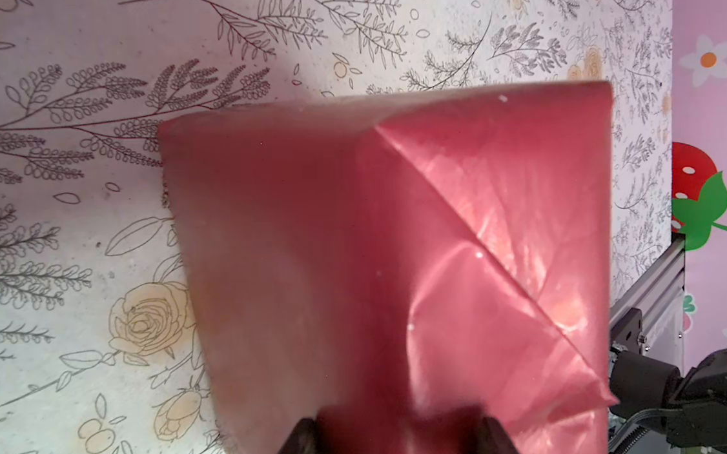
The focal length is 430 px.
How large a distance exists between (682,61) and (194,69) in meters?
0.67

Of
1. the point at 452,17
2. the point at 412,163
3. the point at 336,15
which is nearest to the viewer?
the point at 412,163

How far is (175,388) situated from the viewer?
185mm

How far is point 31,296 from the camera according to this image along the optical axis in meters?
0.15

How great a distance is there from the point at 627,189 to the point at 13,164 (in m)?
0.52

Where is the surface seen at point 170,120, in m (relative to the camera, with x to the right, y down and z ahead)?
(-0.070, -0.037, 0.163)

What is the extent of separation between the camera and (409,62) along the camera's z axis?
24.0 centimetres

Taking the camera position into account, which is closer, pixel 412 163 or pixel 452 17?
pixel 412 163

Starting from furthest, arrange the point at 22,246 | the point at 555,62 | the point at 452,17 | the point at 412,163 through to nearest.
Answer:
the point at 555,62 → the point at 452,17 → the point at 22,246 → the point at 412,163

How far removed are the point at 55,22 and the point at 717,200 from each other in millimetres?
750

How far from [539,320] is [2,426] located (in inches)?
6.62

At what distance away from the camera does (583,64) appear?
0.37 meters

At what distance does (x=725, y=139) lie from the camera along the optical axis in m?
0.55

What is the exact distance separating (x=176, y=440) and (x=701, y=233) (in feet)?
2.37

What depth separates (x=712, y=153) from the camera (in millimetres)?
569

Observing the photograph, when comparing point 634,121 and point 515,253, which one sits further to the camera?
point 634,121

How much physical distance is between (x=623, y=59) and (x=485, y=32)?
0.25 meters

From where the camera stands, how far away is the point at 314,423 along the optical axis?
95 mm

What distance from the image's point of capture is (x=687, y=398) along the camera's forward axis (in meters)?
0.37

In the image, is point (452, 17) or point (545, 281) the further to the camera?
point (452, 17)

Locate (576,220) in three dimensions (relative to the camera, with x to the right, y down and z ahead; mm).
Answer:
(53, -2, 103)

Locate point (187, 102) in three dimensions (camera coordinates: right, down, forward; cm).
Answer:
(-6.8, -4.6, 17.2)

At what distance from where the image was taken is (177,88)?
0.555 ft
